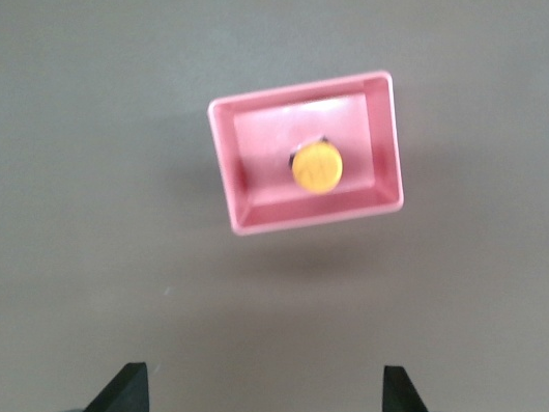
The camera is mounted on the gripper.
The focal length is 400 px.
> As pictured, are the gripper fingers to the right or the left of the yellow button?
left
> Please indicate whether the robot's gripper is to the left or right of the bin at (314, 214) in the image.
left
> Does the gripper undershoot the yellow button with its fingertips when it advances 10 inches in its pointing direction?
no
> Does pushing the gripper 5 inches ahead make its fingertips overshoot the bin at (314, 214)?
no
